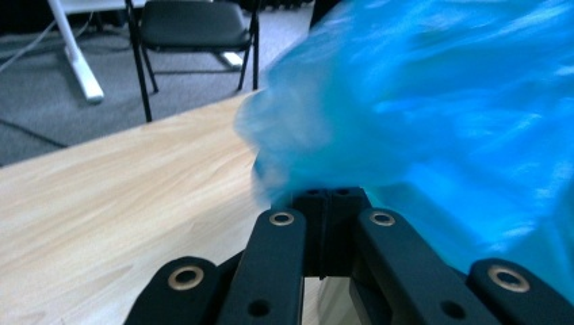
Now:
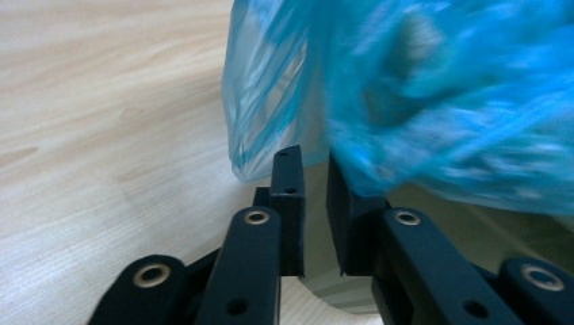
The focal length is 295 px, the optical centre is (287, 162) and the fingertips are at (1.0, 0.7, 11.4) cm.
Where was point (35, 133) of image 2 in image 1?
[131, 252]
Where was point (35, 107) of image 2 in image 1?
[131, 230]
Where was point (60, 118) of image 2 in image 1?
[148, 237]
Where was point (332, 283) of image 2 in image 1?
out of view
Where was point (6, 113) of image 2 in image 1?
[111, 238]
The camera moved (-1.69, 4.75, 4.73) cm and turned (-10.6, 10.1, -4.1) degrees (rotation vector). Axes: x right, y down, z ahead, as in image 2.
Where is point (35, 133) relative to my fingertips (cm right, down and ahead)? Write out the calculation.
Same point in image 1: (131, 252)
Lens distortion: small
Without the rotation = (131, 252) rotated by (10.6, -10.1, 4.1) degrees = (60, 188)
Parallax in y = 188 - 133 = 55 px
Pixels from centre = 188 - 162 = 26 px
Depth = (focal length × move down - pixels from centre × move ahead) / parallax = (295 × 4.75 - 26 × 4.73) / 55 = (1401.25 - 122.98) / 55 = 1278.27 / 55 = 23.2 cm
Right of the camera ≈ -20.0 cm
Down from the camera ≈ -2.4 cm
From the fingertips = (right, down, depth) - fingertips = (-20.0, -2.4, 23.2) - (1.0, 0.7, 11.4) = (-21.0, -3.1, 11.8) cm
Between the fingers? no
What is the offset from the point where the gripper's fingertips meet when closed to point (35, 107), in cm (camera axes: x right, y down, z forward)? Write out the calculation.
Same point in image 1: (131, 230)
Lens distortion: small
Without the rotation = (131, 230) rotated by (10.6, -10.1, 4.1) degrees = (58, 165)
Parallax in y = 165 - 107 = 58 px
Pixels from centre = 165 - 162 = 3 px
Depth = (focal length × move down - pixels from centre × move ahead) / parallax = (295 × 4.75 - 3 × 4.73) / 58 = (1401.25 - 14.19) / 58 = 1387.06 / 58 = 23.9 cm
Right of the camera ≈ -20.6 cm
Down from the camera ≈ -4.5 cm
From the fingertips = (right, down, depth) - fingertips = (-20.6, -4.5, 23.9) - (1.0, 0.7, 11.4) = (-21.6, -5.2, 12.5) cm
Between the fingers? no
